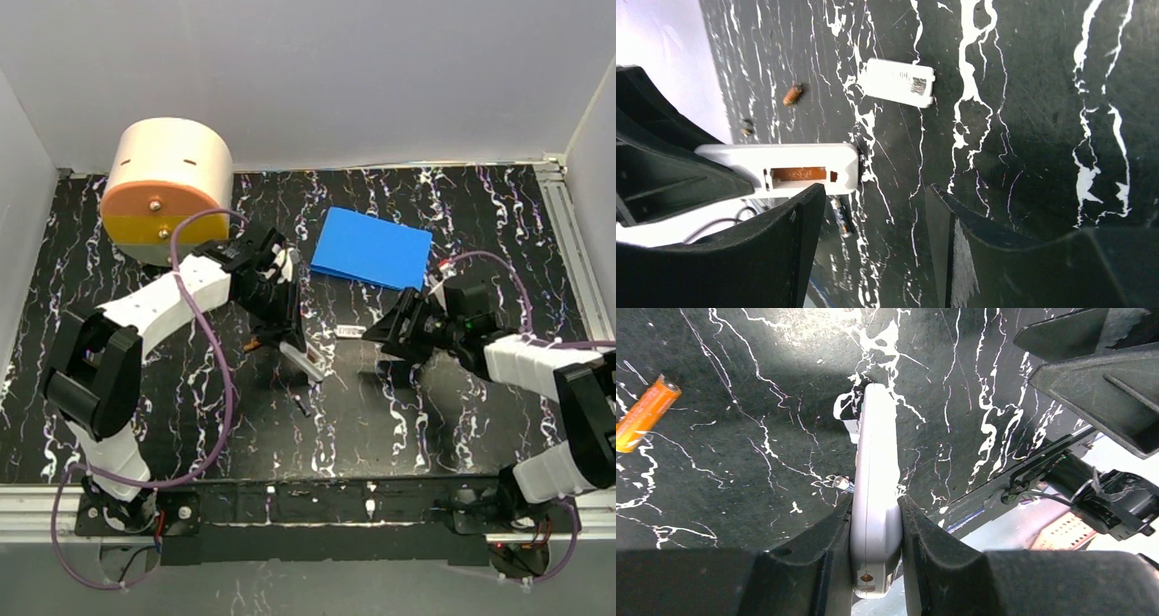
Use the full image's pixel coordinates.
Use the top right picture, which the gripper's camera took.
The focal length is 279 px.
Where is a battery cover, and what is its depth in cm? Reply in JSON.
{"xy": [898, 81], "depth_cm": 18.4}
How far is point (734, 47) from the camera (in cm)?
48.5
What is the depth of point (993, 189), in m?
0.152
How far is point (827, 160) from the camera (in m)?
0.231
